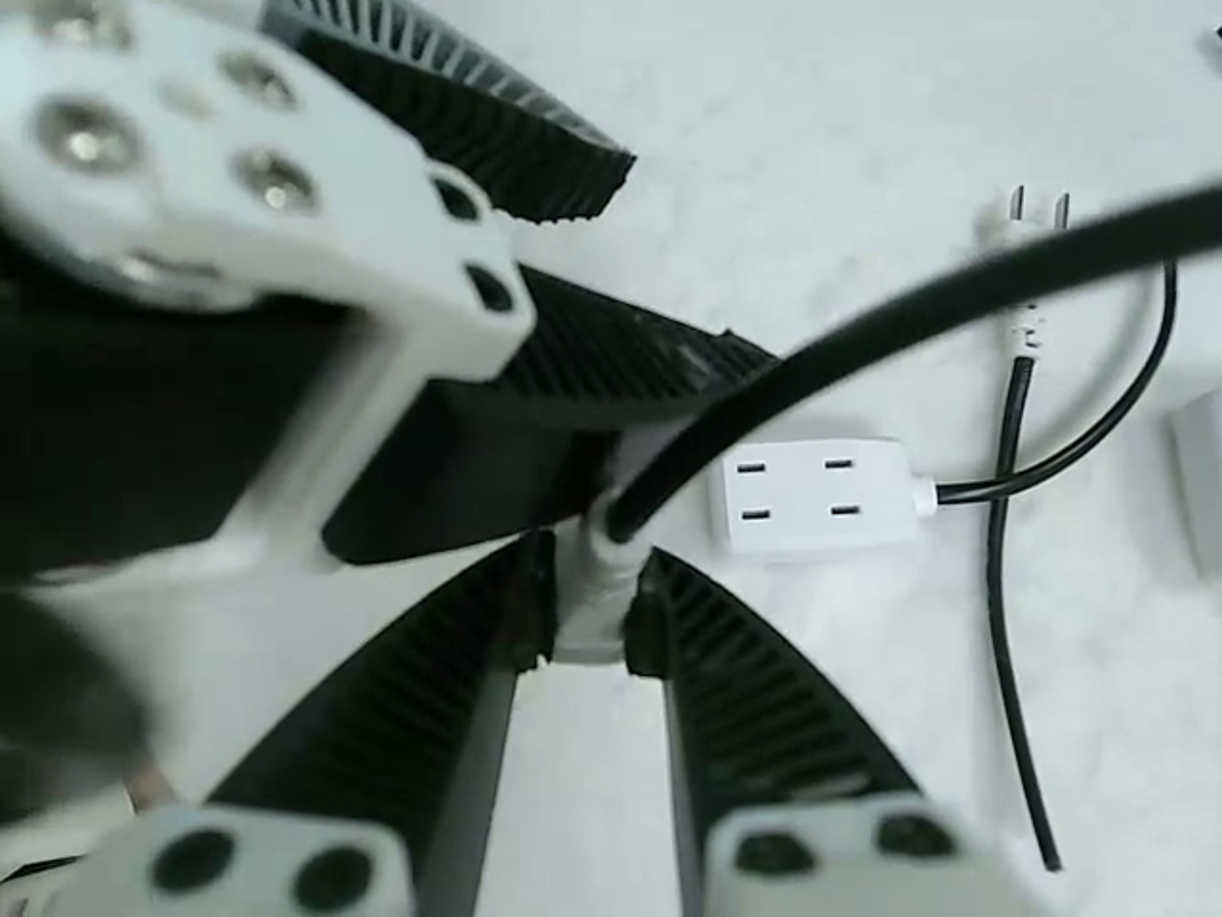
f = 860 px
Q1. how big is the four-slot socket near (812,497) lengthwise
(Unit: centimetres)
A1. It comes to about 5.7 cm.

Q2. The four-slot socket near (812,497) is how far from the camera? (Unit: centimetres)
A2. About 21.9 cm from the camera.

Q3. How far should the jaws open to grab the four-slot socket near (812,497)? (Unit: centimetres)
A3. Around 2.9 cm, I'd say.

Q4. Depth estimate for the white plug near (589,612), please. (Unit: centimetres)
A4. 12.4 cm, roughly.

